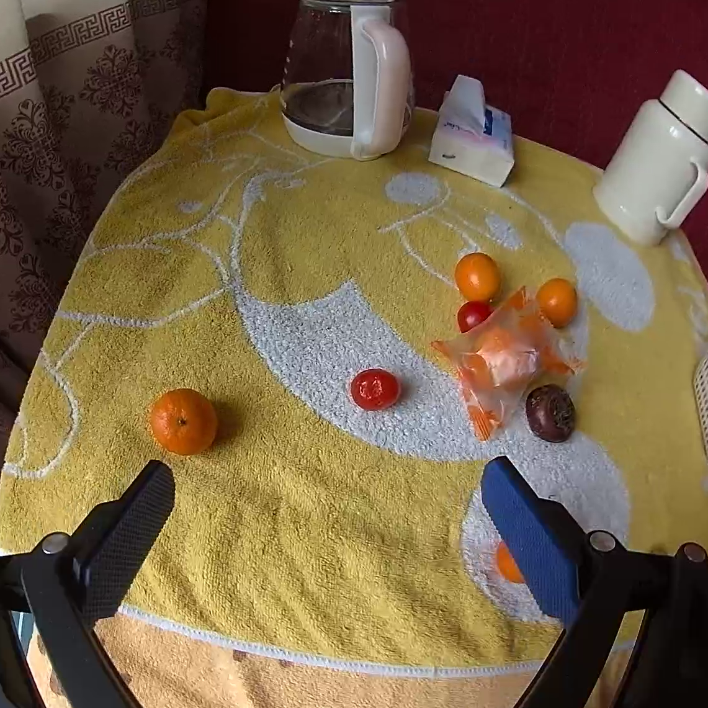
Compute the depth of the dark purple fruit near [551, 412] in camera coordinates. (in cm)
Approx. 22.5 cm.

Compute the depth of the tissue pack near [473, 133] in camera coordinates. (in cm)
Approx. 33.7 cm.

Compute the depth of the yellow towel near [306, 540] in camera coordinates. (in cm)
Approx. 19.8 cm.

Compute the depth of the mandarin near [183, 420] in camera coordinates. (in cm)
Approx. 20.1 cm.

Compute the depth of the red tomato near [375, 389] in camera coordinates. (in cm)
Approx. 22.7 cm.

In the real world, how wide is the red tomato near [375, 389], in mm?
Approx. 33 mm.

